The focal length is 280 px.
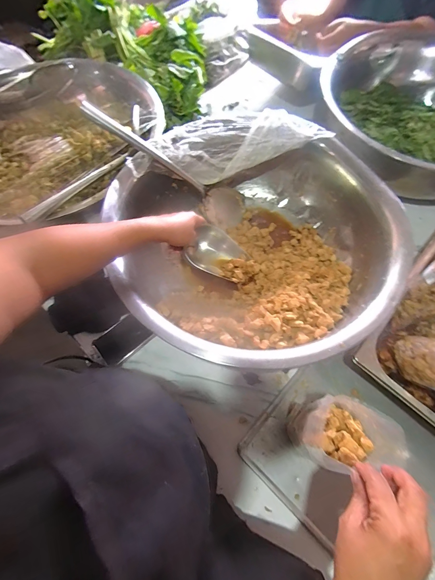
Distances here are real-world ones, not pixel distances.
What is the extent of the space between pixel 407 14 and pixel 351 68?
0.43 m

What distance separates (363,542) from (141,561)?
188 millimetres

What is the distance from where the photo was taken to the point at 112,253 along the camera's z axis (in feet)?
1.38

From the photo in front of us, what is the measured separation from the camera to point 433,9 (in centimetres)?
96.8

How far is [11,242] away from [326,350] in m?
0.44

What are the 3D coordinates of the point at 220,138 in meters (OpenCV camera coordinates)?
(0.007, -0.337, 0.632)

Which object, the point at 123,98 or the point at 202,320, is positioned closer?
the point at 202,320

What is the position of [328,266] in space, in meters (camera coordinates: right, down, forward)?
(0.248, -0.053, 0.635)

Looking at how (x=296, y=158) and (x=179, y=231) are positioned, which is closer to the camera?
(x=179, y=231)

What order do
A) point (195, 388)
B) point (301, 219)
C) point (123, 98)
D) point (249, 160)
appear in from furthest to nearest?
point (123, 98), point (301, 219), point (249, 160), point (195, 388)

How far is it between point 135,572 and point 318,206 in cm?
69.7

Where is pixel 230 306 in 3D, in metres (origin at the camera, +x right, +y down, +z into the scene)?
(0.027, 0.035, 0.615)

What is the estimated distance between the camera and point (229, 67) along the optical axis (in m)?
1.02

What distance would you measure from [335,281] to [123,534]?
52.5 centimetres

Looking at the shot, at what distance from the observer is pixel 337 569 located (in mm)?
249

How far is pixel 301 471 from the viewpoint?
501 mm

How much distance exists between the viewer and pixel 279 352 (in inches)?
17.43

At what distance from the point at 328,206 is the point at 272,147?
0.19 metres

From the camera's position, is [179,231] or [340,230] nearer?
[179,231]

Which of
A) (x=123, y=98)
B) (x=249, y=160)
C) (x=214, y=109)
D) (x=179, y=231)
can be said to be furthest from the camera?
(x=214, y=109)

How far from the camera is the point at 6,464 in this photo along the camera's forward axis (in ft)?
0.55

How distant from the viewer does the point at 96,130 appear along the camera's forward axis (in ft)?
2.33

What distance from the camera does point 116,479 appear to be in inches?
8.36
